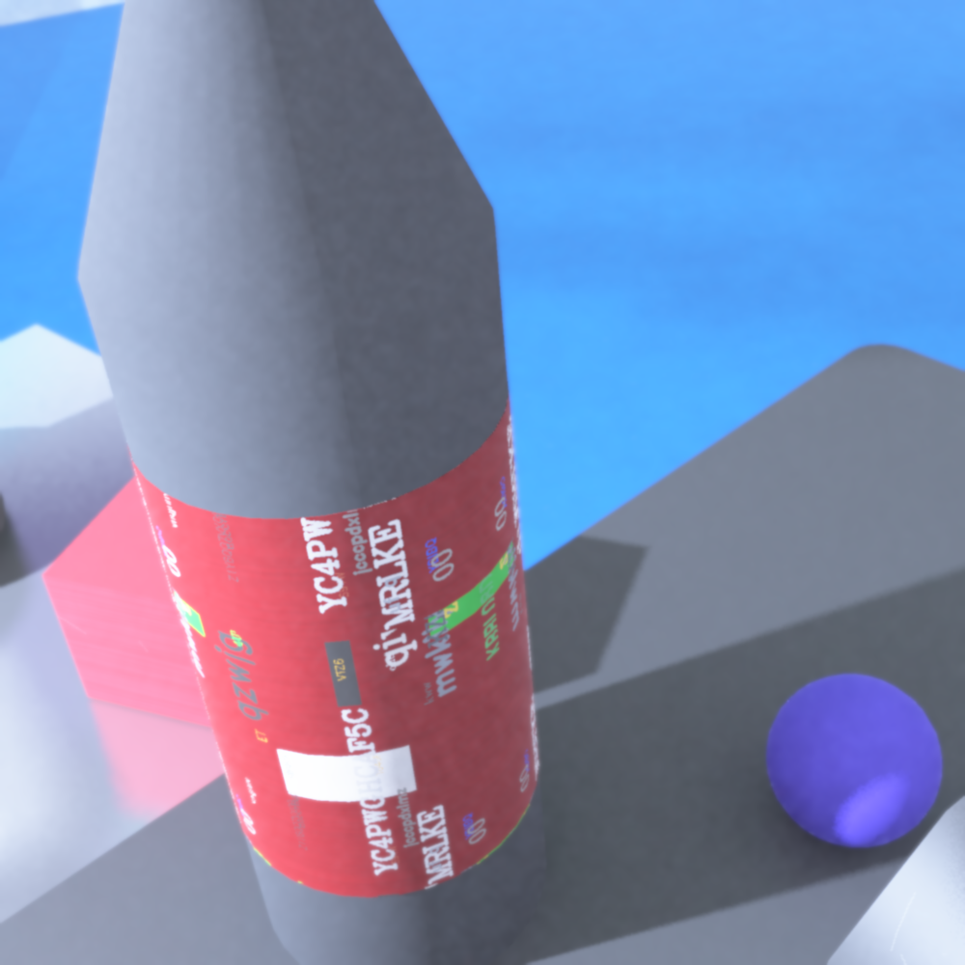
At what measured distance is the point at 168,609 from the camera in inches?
14.32

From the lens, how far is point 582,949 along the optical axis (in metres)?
0.321

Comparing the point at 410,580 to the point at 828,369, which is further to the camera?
the point at 828,369

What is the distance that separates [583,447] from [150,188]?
1.406 meters

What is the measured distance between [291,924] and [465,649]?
0.101m

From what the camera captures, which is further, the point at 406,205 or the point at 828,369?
the point at 828,369

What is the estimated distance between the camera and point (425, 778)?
0.271 meters

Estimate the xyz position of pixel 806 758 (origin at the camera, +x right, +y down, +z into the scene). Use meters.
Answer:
(0.081, 0.069, 0.319)

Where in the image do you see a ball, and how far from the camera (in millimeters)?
(854, 760), 313 millimeters

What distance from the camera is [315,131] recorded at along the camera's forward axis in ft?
0.651

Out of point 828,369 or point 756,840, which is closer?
point 756,840

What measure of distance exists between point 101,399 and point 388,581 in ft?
1.149

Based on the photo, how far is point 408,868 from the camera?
0.939 ft

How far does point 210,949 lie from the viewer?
330 mm

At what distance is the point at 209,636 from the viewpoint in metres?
0.254

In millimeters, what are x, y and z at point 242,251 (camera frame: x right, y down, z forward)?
(-38, -36, 201)

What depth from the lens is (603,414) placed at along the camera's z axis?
165.1cm

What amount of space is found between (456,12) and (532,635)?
2900 mm
